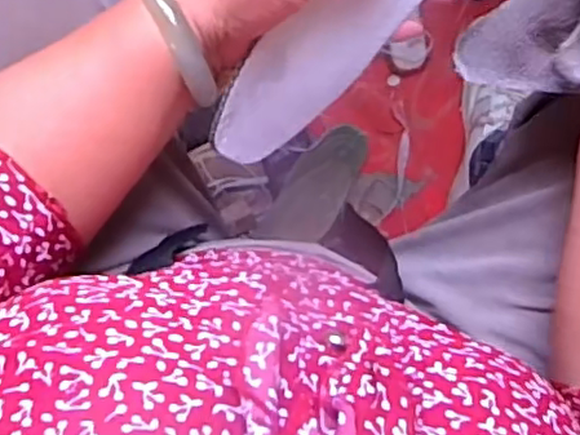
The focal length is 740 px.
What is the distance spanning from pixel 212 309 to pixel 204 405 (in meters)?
0.052

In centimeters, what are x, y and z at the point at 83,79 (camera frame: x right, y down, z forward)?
(-9.8, -6.6, 34.4)

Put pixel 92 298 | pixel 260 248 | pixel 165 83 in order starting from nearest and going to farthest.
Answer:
1. pixel 92 298
2. pixel 165 83
3. pixel 260 248

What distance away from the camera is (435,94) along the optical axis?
85.6cm

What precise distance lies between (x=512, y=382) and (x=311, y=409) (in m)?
0.095

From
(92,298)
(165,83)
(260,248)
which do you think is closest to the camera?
(92,298)

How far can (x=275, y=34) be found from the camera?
374 mm

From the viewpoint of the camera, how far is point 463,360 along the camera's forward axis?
0.327 meters

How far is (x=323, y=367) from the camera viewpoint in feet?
1.005

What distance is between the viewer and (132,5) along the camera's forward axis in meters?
0.351

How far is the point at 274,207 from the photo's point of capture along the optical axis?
2.795 ft

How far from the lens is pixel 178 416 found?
0.895 ft

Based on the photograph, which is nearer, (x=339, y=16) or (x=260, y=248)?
(x=339, y=16)

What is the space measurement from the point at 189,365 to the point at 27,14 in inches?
7.65

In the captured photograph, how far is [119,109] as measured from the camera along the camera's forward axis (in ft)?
1.156

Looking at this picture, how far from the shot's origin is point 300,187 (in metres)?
0.849

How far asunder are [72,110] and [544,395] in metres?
0.249

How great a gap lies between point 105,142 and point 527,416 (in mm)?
226

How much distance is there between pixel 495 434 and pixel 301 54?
0.210 meters

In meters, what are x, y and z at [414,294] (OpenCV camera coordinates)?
(0.082, 0.050, 0.495)

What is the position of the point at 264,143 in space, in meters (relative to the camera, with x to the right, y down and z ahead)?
(-0.015, -0.043, 0.415)
